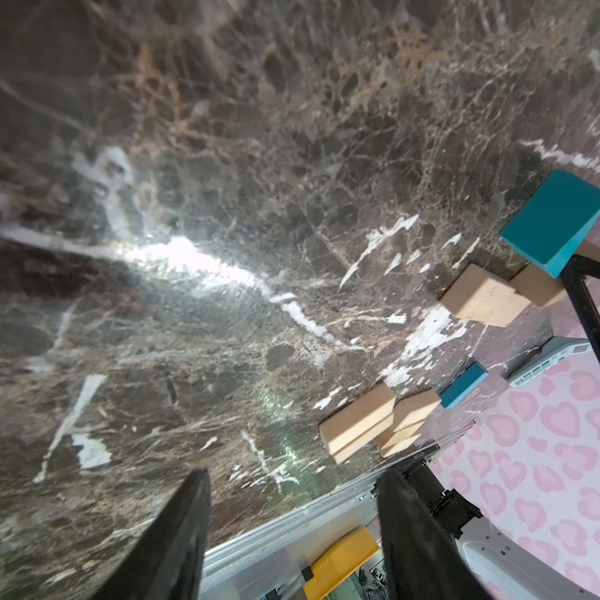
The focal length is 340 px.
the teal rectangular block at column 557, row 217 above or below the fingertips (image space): above
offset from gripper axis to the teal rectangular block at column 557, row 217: right: 13.7 centimetres, up: 4.5 centimetres
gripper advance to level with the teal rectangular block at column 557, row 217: 11.2 centimetres
